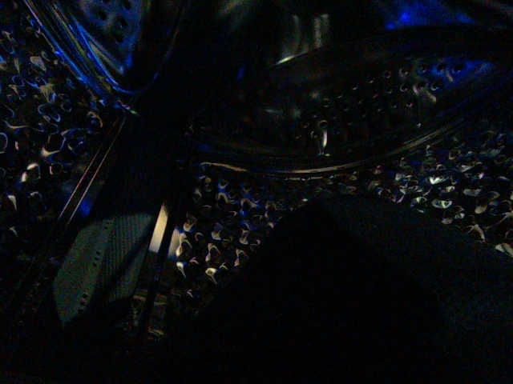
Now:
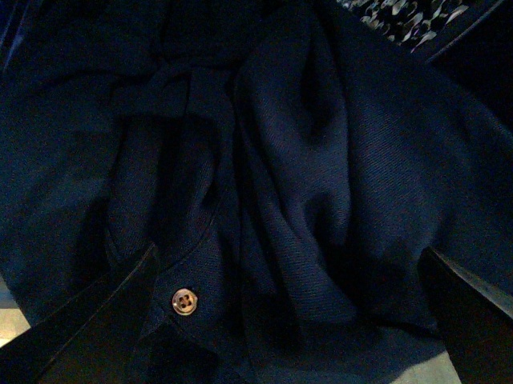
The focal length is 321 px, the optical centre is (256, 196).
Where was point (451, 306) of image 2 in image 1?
on the gripper
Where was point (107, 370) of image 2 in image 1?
on the gripper
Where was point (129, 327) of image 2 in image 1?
on the gripper
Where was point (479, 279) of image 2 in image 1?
on the gripper
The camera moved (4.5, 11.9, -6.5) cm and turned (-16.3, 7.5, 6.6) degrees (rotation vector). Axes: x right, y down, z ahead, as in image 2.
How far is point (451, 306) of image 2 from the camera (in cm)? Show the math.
Same point in image 1: it moves with the camera, so can't triangulate
Estimated depth ≈ 8.5 cm
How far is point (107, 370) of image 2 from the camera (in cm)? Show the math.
Same point in image 1: it moves with the camera, so can't triangulate
Estimated depth ≈ 7.6 cm
